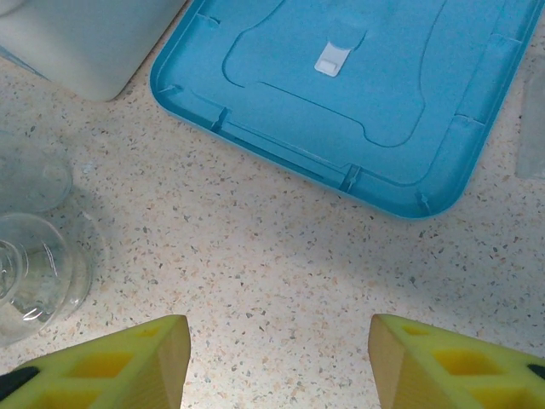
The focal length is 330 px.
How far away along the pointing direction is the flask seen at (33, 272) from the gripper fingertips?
Approximately 0.090 m.
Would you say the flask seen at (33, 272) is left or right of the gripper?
Left.
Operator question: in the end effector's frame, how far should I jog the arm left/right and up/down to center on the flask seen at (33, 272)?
Left: 0.144 m, then down: 0.049 m.
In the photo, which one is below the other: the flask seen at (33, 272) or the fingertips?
The fingertips.
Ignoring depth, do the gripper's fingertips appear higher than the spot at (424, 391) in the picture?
Yes.
